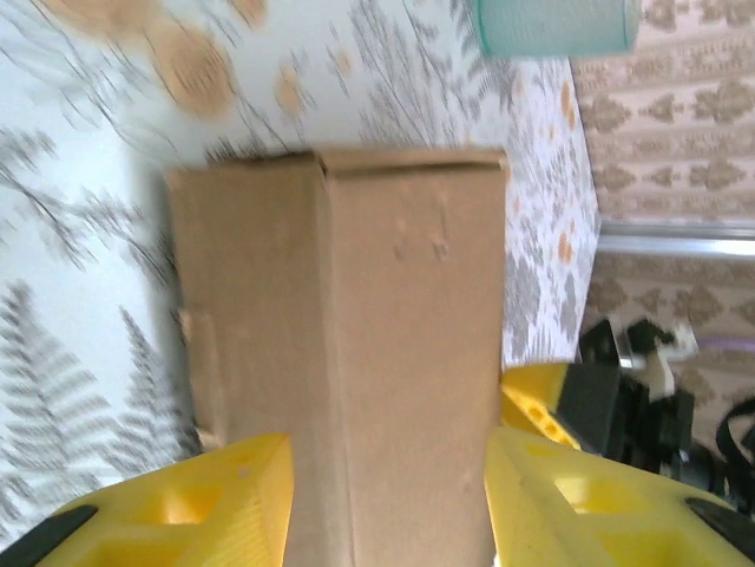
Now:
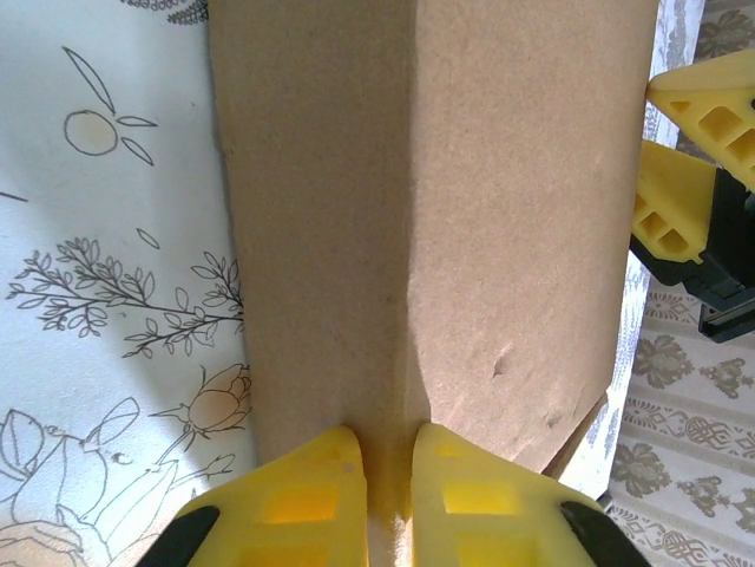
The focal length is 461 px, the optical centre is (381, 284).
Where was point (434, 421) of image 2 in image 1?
out of view
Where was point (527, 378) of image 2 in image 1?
out of view
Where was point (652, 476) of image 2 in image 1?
out of view
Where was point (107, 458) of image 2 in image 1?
out of view
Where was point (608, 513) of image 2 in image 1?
on the gripper
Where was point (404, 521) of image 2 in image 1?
out of view
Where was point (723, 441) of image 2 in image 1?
out of view
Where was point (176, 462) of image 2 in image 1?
out of view
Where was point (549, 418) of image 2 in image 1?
out of view
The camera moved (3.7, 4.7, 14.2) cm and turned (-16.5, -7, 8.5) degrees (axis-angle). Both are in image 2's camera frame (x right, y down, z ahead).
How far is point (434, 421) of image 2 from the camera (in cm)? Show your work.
Same point in image 1: out of view, so can't triangulate
Depth ≈ 9.3 cm
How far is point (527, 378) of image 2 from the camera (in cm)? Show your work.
Same point in image 1: out of view, so can't triangulate
Depth ≈ 12.8 cm
